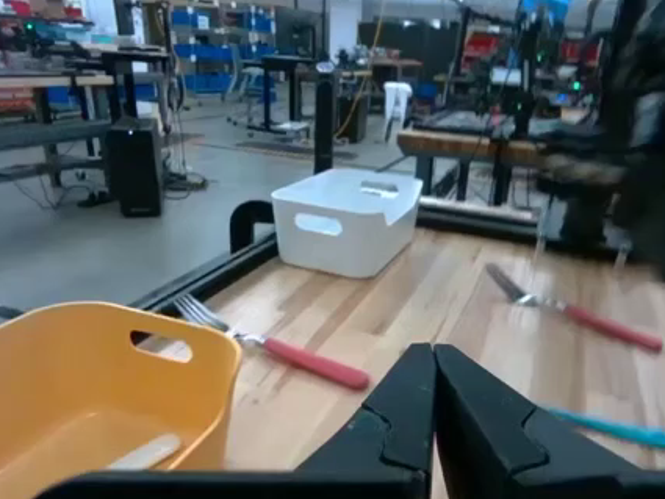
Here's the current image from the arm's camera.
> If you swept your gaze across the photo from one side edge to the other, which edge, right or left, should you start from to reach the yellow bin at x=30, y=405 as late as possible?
right
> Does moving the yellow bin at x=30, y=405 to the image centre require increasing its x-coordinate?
yes
